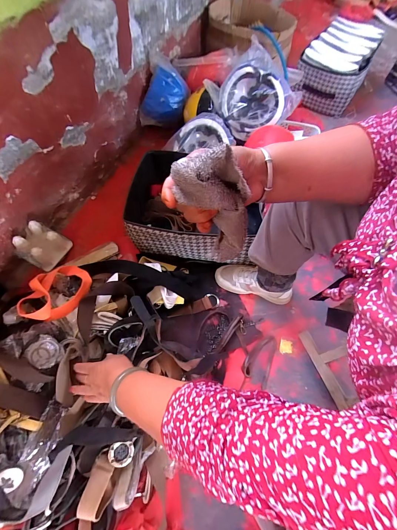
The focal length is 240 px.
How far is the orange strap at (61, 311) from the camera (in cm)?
59.3
